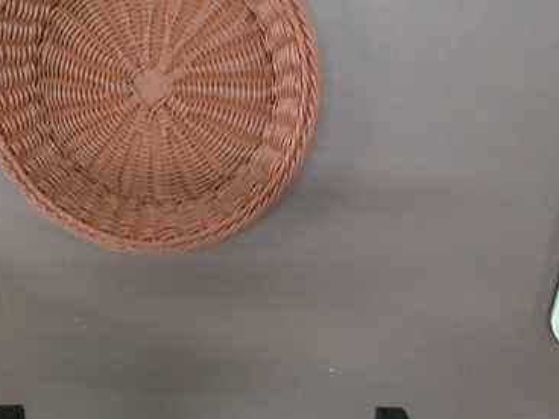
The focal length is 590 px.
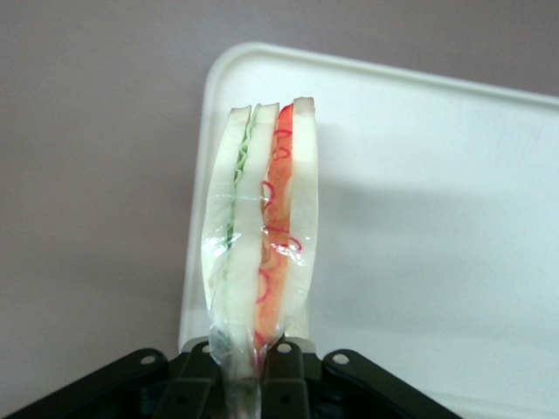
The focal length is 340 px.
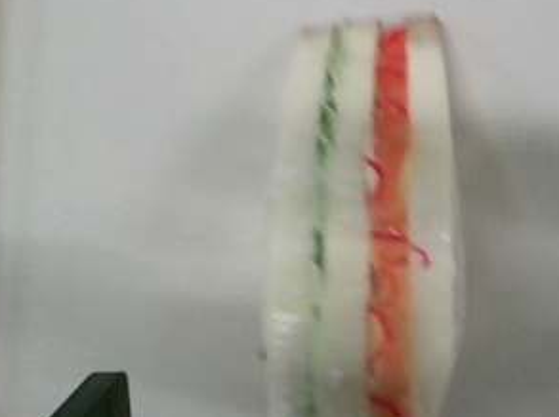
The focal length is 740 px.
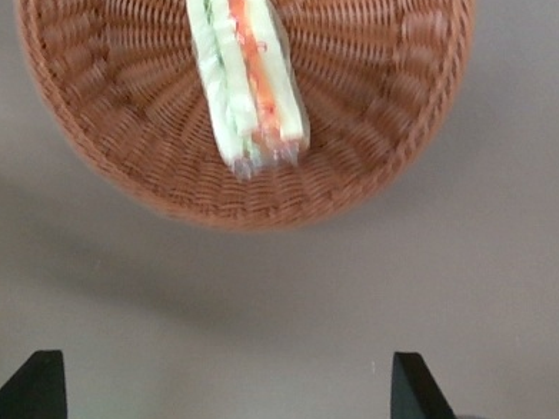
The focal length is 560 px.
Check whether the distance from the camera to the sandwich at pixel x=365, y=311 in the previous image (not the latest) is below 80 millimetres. no
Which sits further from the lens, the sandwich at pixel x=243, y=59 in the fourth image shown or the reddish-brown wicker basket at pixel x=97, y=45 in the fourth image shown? The reddish-brown wicker basket is further.
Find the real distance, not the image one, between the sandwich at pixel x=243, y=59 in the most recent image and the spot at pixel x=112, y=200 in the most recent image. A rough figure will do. It comes to 217 millimetres.
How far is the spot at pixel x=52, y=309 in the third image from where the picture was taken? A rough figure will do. Roughly 295 millimetres from the viewpoint.
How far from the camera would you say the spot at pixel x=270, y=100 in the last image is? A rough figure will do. Approximately 305 millimetres.
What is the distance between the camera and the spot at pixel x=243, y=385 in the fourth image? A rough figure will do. The spot at pixel x=243, y=385 in the fourth image sits about 559 millimetres away.
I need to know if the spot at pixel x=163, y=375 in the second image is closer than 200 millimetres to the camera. yes
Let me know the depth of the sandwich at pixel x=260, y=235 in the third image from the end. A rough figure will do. Maybe 125 millimetres.
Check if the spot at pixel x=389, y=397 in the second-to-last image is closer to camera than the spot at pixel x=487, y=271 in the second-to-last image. yes
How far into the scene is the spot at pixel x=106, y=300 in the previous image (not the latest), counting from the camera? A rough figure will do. Somewhere near 290 millimetres.
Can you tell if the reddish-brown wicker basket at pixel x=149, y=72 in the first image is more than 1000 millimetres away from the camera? no
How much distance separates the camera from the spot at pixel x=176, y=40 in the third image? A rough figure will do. Close to 258 millimetres.
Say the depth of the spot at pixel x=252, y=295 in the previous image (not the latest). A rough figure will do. The camera is 280 millimetres from the spot at pixel x=252, y=295 in the previous image (not the latest).
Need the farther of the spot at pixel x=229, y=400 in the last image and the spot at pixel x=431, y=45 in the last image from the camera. The spot at pixel x=229, y=400 in the last image sits farther back.
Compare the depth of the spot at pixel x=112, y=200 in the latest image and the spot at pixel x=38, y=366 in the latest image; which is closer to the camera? That would be the spot at pixel x=38, y=366 in the latest image.
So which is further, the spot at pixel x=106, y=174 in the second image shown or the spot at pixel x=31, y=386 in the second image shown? The spot at pixel x=31, y=386 in the second image shown is further.
